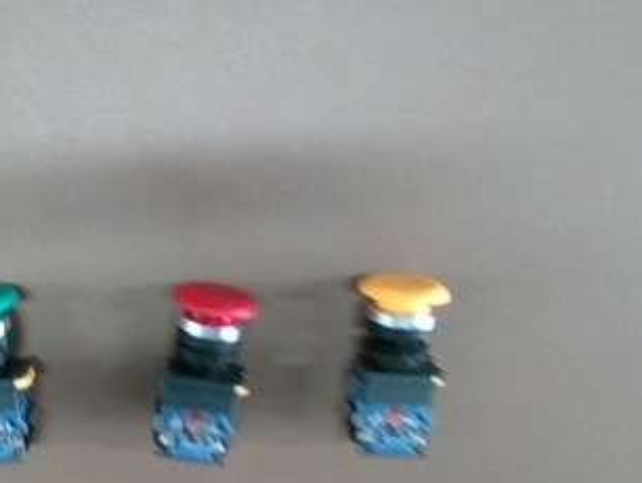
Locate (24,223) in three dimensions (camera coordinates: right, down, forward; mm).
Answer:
(-138, -9, 363)

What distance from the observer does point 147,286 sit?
37.7 cm

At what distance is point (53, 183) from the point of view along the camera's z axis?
1.191 ft

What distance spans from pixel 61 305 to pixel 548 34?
10.02 inches

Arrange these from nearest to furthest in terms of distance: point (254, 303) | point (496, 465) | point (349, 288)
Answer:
point (254, 303) → point (349, 288) → point (496, 465)

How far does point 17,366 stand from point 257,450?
0.124 meters

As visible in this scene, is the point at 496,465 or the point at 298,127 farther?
the point at 496,465

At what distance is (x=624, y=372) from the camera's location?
42.0 cm

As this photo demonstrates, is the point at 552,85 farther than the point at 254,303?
Yes

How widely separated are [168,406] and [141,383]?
0.105ft

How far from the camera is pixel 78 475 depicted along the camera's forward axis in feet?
1.261

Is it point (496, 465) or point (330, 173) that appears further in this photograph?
point (496, 465)

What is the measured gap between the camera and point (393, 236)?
392 millimetres

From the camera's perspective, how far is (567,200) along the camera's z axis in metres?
0.403

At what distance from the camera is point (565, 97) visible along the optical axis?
15.56 inches

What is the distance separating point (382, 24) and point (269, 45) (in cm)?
5.1

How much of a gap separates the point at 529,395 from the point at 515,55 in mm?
163

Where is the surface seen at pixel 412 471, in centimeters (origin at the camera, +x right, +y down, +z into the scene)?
(4.5, 11.6, 41.1)

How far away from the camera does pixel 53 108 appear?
0.358 metres

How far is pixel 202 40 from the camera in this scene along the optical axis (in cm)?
36.5

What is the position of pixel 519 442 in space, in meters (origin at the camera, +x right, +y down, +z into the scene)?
(0.098, 0.101, 0.418)

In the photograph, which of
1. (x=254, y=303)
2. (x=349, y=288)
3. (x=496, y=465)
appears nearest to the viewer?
(x=254, y=303)

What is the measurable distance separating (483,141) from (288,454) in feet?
0.577
